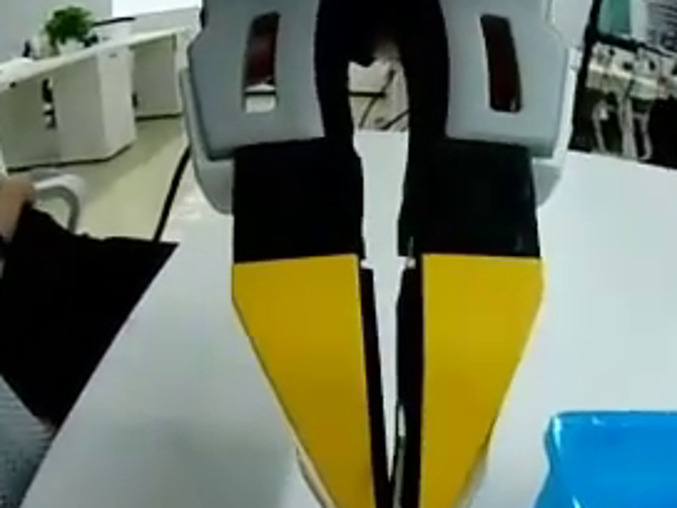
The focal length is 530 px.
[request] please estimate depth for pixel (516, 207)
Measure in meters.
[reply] 0.087m
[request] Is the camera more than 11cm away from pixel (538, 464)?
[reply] yep
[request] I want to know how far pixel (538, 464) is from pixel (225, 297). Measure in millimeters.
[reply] 210mm
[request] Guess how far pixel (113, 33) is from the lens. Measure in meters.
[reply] 3.635m
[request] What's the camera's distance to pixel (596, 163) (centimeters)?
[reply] 62.5cm
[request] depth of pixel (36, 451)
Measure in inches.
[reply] 8.4in
